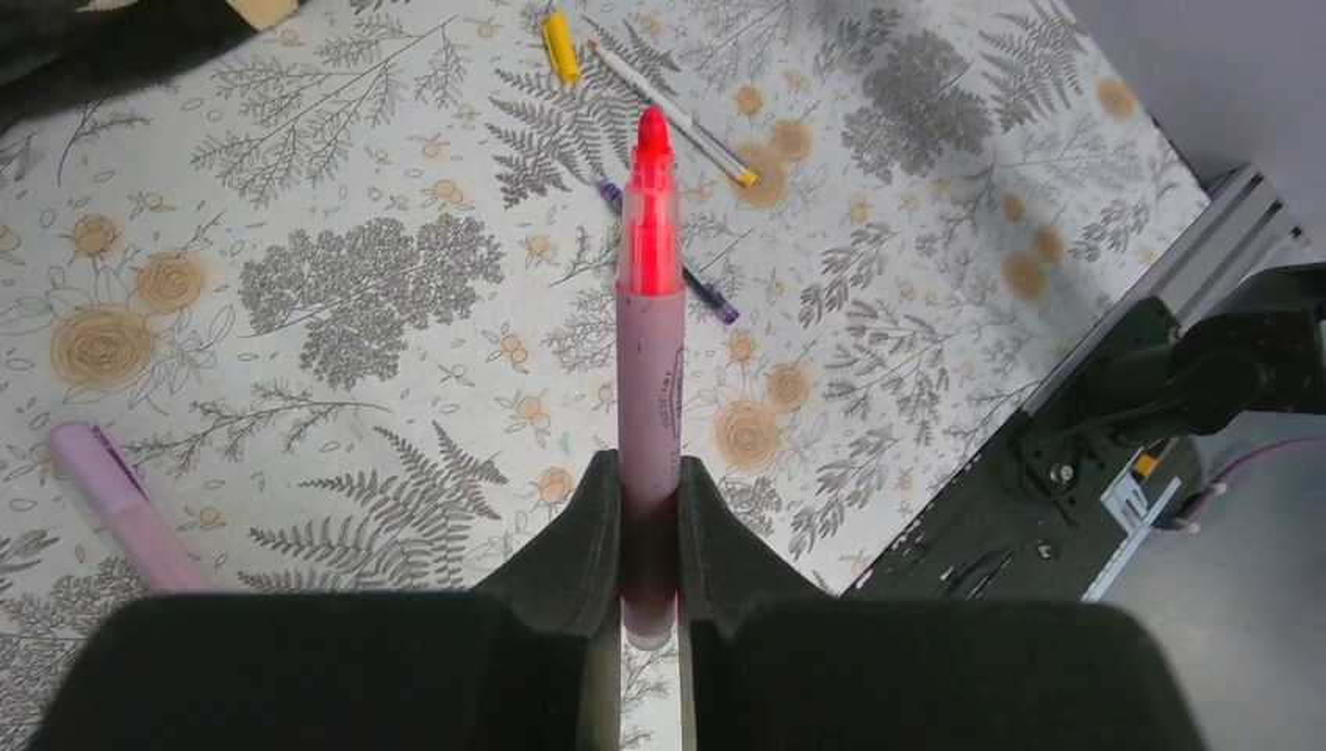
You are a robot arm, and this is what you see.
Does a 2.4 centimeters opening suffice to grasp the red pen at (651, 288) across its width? Yes
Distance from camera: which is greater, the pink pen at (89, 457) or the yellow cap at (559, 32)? The yellow cap
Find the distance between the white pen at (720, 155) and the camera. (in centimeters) 42.7 centimeters
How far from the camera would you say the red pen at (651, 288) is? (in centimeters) 10.1 centimeters
